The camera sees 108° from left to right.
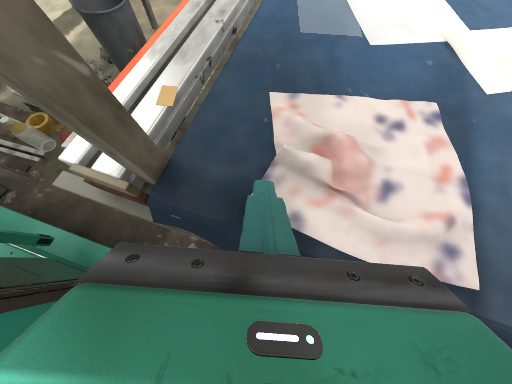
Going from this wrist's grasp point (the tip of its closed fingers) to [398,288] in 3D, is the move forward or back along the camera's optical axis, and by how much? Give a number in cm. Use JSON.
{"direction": "back", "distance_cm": 14.1}

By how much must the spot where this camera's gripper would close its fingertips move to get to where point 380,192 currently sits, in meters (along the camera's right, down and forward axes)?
(0.138, 0.002, 0.012)

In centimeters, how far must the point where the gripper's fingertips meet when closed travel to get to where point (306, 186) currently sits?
5.4

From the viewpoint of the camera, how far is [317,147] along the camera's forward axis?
0.239 m

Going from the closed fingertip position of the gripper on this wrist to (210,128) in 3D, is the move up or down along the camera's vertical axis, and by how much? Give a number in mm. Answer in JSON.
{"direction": "up", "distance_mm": 81}

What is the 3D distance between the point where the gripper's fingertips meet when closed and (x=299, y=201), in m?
0.044

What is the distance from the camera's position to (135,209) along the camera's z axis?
0.268 m

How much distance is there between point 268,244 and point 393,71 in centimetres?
36.5

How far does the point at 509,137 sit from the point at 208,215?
1.399ft

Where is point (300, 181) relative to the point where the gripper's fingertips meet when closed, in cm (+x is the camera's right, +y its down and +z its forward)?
(4.5, -1.1, 1.5)

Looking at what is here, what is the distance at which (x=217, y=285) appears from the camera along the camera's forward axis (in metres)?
0.062

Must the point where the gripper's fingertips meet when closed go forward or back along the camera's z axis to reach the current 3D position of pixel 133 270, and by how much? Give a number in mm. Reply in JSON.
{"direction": "back", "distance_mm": 144}

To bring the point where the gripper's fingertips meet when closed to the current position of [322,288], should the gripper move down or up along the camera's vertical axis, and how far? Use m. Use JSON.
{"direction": "down", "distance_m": 0.035}

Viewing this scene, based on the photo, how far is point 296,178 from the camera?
0.223 m

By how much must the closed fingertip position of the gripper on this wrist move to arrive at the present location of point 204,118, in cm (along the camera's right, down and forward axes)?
(-7.6, -9.6, 4.1)

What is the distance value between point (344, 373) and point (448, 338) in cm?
3.4

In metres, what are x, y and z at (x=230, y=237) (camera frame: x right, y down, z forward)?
(-0.028, 0.050, 0.207)

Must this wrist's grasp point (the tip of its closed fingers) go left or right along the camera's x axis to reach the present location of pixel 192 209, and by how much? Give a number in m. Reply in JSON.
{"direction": "left", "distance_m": 0.078}

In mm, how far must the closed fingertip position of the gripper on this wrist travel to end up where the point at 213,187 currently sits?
58

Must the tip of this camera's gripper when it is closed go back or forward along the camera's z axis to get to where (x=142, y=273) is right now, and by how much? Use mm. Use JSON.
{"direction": "back", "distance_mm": 145}
